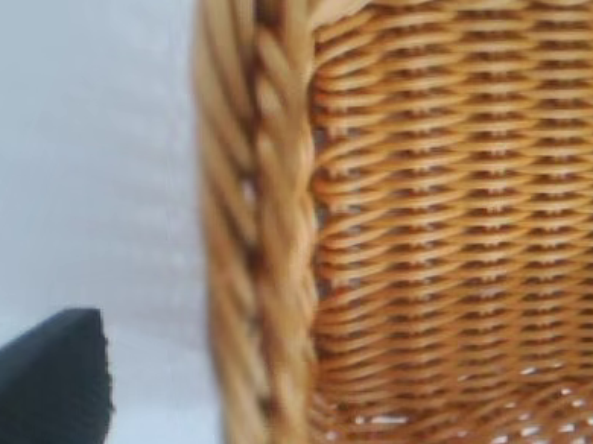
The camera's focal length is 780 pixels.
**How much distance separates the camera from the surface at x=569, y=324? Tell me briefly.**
Measured from the camera, the surface at x=569, y=324 is 231 mm away.

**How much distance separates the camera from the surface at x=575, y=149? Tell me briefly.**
Measured from the camera, the surface at x=575, y=149 is 212 mm away.

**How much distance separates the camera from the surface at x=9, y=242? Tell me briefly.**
Measured from the camera, the surface at x=9, y=242 is 200 mm away.

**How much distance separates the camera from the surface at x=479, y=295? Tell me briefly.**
Measured from the camera, the surface at x=479, y=295 is 218 mm away.

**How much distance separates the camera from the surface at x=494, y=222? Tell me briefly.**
Measured from the camera, the surface at x=494, y=222 is 211 mm away.

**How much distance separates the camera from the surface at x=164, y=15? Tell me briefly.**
Measured from the camera, the surface at x=164, y=15 is 189 mm away.

